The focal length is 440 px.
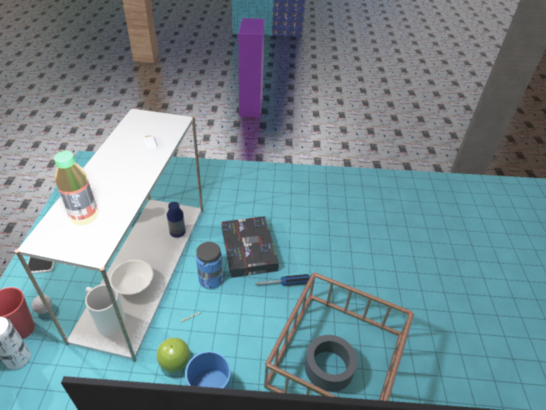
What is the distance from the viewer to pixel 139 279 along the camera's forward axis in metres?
1.11

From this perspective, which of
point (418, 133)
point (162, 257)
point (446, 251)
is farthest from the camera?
point (418, 133)

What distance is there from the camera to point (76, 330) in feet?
3.30

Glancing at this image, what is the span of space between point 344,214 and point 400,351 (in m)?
0.50

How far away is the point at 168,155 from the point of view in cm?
98.2

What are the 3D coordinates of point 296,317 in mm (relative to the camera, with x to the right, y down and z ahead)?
(51, 254, 1008)

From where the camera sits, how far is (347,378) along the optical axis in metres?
0.92

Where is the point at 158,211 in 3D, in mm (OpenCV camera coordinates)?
(-341, 21, 1298)

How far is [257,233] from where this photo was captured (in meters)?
1.22

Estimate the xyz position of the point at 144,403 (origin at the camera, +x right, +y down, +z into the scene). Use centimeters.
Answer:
(-14.0, 21.5, 47.4)

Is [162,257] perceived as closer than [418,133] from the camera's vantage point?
Yes

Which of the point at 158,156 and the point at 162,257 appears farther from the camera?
the point at 162,257

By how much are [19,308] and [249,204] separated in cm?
67.5

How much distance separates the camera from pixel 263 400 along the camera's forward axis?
45.3 cm

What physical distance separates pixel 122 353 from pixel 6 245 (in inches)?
53.60

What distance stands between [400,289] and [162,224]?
67.0cm

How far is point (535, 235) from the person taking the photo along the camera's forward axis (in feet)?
4.31

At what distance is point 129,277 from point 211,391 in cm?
73.2

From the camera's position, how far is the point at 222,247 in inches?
48.22

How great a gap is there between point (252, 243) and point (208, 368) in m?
0.35

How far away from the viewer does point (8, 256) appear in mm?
1940

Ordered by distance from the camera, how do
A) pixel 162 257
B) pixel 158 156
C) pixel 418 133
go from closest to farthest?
pixel 158 156 < pixel 162 257 < pixel 418 133
